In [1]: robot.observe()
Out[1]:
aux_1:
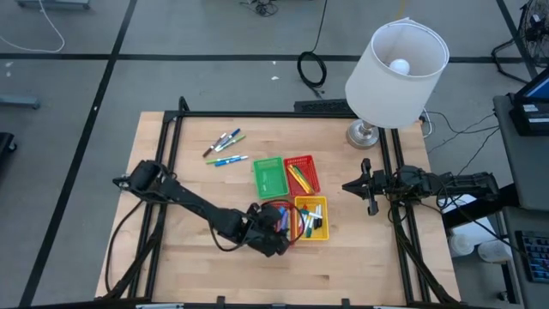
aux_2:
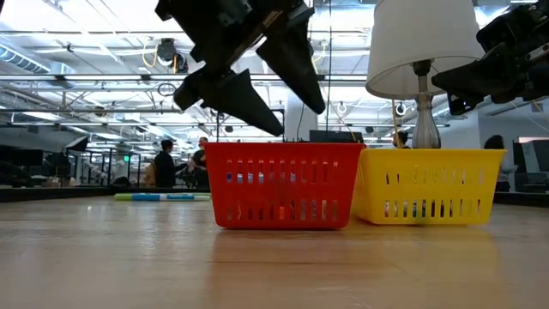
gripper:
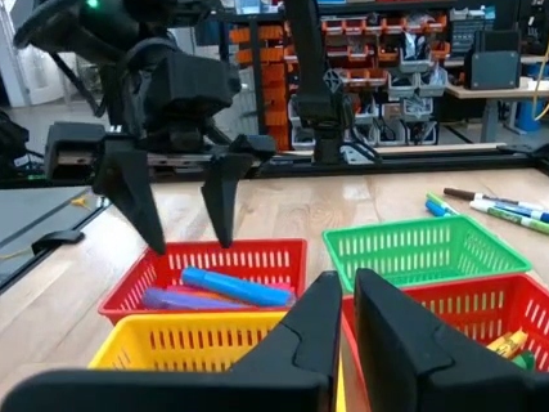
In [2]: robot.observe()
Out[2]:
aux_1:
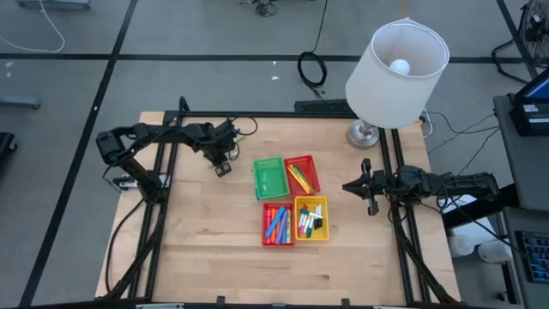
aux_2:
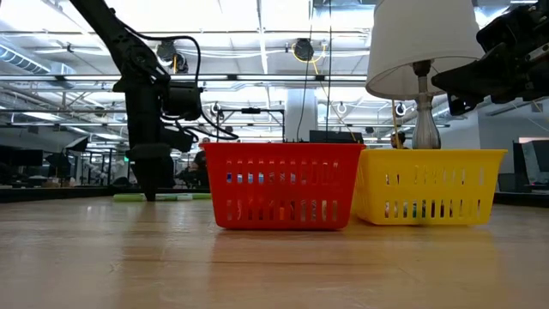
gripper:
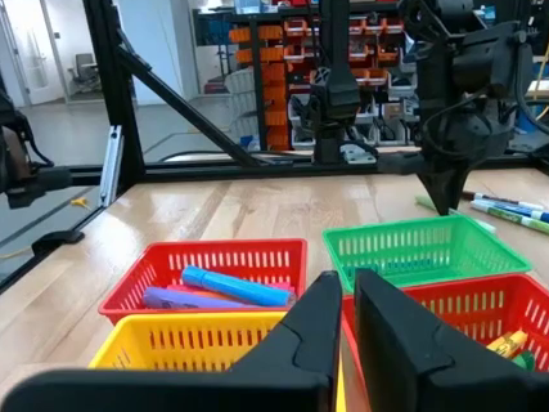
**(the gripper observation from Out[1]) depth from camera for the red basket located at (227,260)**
417 mm.

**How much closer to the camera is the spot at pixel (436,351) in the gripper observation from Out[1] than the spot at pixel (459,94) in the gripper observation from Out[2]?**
409 mm.

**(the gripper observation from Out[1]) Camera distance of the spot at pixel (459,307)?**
312 mm.

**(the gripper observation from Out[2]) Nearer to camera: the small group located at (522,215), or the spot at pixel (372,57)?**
The small group located at (522,215).

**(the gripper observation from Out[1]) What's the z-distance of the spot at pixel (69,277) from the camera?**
485 mm.

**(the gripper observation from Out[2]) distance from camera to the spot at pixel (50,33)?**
4481 mm.

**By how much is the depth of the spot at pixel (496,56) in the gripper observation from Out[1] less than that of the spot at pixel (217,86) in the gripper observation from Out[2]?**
2021 mm.

